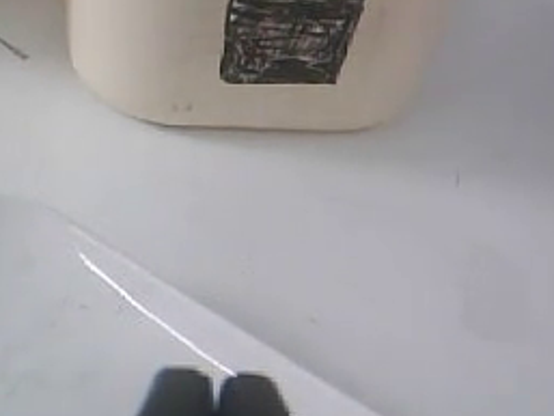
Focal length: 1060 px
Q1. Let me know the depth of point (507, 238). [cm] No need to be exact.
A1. approx. 41 cm

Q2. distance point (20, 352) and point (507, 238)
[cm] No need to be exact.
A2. approx. 19 cm

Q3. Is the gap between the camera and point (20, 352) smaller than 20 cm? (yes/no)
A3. no

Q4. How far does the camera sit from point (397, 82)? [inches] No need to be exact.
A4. approx. 17 in

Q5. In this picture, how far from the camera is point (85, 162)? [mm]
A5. approx. 400 mm

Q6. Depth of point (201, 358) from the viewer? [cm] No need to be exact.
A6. approx. 33 cm

